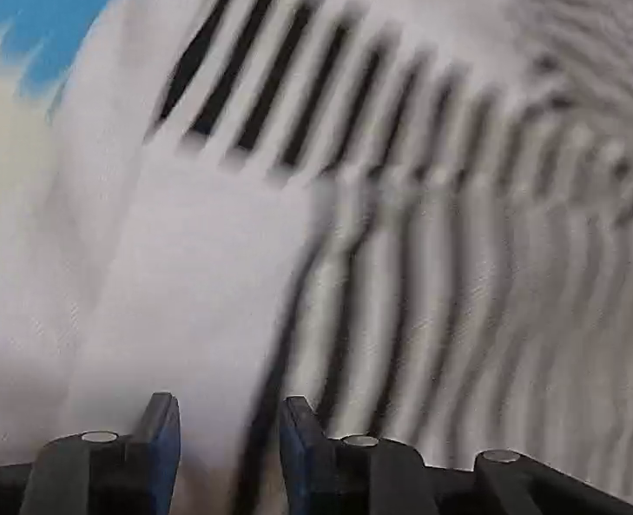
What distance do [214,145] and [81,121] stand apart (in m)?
0.051

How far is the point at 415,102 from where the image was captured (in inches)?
10.52

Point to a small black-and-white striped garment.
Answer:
(425,161)

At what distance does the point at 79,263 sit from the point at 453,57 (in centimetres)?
18.6

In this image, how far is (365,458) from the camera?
0.103 meters

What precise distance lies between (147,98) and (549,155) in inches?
6.96

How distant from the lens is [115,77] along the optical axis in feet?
0.762

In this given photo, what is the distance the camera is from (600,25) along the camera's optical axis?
308 mm

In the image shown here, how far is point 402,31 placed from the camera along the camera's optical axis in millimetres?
276

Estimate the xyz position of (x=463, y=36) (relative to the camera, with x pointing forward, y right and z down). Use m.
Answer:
(0.287, 0.071, -0.103)

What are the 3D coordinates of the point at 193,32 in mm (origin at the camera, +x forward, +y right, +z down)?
(243, -48, -90)

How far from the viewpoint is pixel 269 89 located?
24.7 cm

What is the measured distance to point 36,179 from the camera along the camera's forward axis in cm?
21.4

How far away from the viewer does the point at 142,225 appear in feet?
0.713

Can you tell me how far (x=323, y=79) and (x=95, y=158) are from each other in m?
0.097
